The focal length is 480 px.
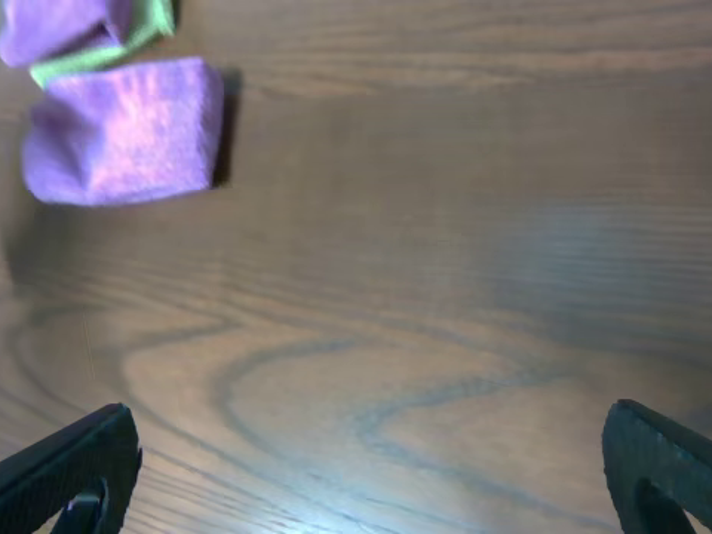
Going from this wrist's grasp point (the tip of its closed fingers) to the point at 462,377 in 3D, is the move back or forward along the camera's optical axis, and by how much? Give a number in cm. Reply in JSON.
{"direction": "forward", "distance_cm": 15.7}

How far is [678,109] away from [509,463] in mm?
214

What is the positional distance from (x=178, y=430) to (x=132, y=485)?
8.74 inches

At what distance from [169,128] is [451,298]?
24.2 centimetres

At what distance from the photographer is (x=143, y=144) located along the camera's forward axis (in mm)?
359

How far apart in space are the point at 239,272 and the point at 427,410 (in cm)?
15.7

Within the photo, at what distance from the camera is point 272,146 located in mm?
361

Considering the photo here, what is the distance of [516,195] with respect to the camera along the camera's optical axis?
0.278 meters

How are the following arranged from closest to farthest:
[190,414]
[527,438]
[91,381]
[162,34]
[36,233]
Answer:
1. [527,438]
2. [190,414]
3. [91,381]
4. [36,233]
5. [162,34]

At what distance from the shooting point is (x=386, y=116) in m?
0.333

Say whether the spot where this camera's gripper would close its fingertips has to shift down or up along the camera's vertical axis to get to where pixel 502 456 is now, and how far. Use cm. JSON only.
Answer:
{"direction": "down", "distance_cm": 5.7}

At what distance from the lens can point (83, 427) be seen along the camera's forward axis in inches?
3.20

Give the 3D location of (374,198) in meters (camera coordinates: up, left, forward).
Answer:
(0.045, -0.012, 0.312)

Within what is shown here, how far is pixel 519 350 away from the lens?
0.246 metres

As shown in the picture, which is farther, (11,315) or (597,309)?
(11,315)

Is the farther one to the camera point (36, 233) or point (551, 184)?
point (36, 233)

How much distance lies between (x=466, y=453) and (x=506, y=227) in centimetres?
12.4

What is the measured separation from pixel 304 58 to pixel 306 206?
0.138 m

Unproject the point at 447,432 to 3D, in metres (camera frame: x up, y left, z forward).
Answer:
(-0.084, -0.047, 0.245)

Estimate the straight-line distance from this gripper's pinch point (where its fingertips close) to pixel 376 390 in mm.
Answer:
174

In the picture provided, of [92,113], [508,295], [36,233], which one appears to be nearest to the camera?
[508,295]

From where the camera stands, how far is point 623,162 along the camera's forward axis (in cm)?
26.3

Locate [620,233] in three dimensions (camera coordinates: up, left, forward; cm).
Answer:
(1.8, -13.9, 25.0)

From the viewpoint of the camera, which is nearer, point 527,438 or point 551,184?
point 527,438

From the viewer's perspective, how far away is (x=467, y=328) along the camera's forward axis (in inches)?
10.23

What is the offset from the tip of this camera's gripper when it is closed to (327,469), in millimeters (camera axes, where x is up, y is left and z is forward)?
(-75, 16, 164)

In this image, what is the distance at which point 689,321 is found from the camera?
22.4 cm
